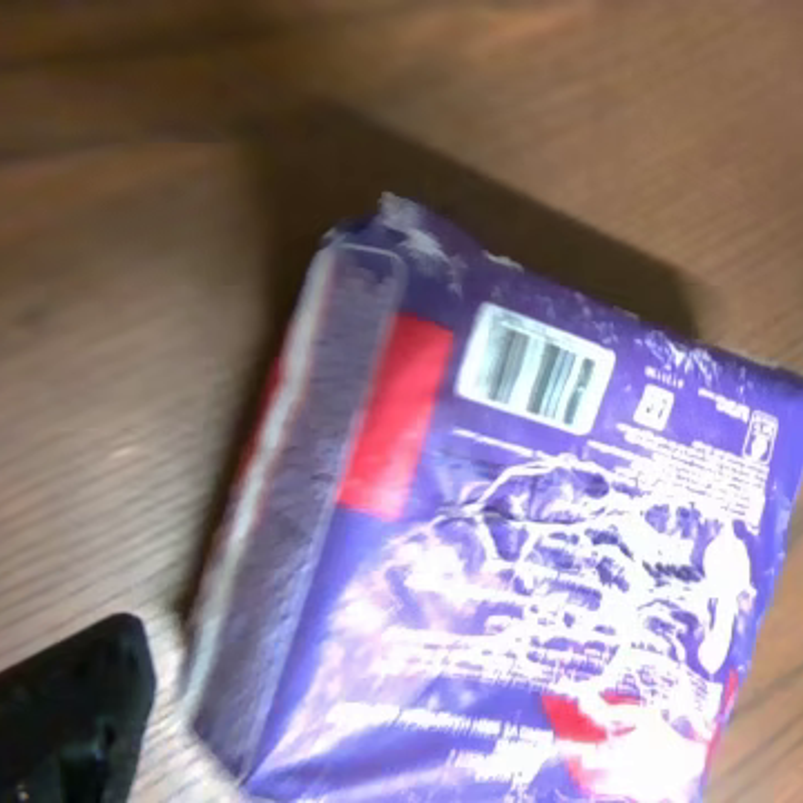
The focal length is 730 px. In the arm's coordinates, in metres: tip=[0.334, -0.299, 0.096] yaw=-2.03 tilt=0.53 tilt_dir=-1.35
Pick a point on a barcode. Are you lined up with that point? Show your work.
Barcode: at (536, 369)
Going straight down, the gripper lands at: (388, 554)
Offset right in the image ≈ 0.030 m
Offset up in the image ≈ 0.034 m
Image right, in the arm's axes = (cos(yaw), sin(yaw)) = (cos(-2.03), sin(-2.03)) = (-0.443, -0.896)
Image up, in the arm's axes = (-sin(yaw), cos(yaw)) = (0.896, -0.443)
Move = offset right × image right + offset up × image up = 0.030 × (-0.443, -0.896) + 0.034 × (0.896, -0.443) = (0.017, -0.042) m
Target = tip + move = (0.334, -0.299) + (0.017, -0.042) = (0.351, -0.341) m
Distance to move = √(0.017² + (-0.042)²) = 0.045 m
Lined up (within 0.02 m)? 0.045 ≥ 0.02, so no
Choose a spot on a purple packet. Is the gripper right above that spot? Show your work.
Purple packet: at (496, 565)
Going straight down, the gripper lands at: (388, 554)
Offset right in the image ≈ 0.021 m
Offset up in the image ≈ -0.005 m
Image right, in the arm's axes = (cos(yaw), sin(yaw)) = (cos(-2.03), sin(-2.03)) = (-0.443, -0.896)
Image up, in the arm's axes = (-sin(yaw), cos(yaw)) = (0.896, -0.443)
Move = offset right × image right + offset up × image up = 0.021 × (-0.443, -0.896) + (-0.005) × (0.896, -0.443) = (-0.014, -0.017) m
Target = tip + move = (0.334, -0.299) + (-0.014, -0.017) = (0.320, -0.316) m
Distance to move = √((-0.014)² + (-0.017)²) = 0.022 m
Lined up (within 0.02 m)? 0.022 ≥ 0.02, so no
